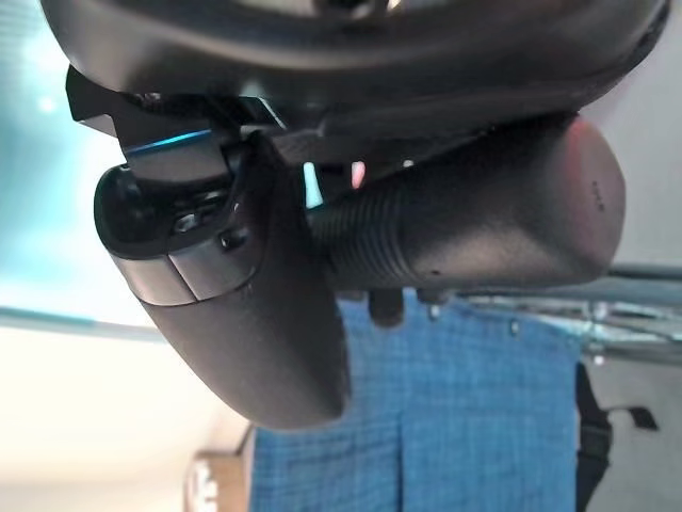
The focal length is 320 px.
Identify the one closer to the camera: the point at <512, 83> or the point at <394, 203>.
The point at <512, 83>.
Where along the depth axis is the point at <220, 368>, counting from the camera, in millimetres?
Approximately 70mm.
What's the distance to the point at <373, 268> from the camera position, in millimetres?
Approximately 75mm.
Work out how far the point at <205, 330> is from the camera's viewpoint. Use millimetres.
Approximately 62mm.
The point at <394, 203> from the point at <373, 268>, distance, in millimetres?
Approximately 16mm.
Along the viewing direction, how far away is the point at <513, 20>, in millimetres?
Approximately 40mm.
